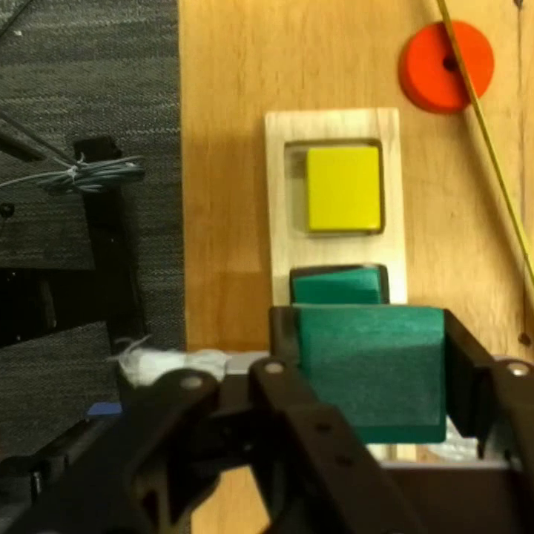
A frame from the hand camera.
Depth-wise, which is further back, the green square block seen at (371, 345) or the yellow block seen at (342, 165)? The yellow block.
For the yellow block seen at (342, 165), is its width over 7 centimetres? Yes or no? No.
Now find how far the pale wooden board seen at (366, 127) is from the green square block seen at (371, 345). Roughly is fine. Say it as you would aloud. Ten centimetres.
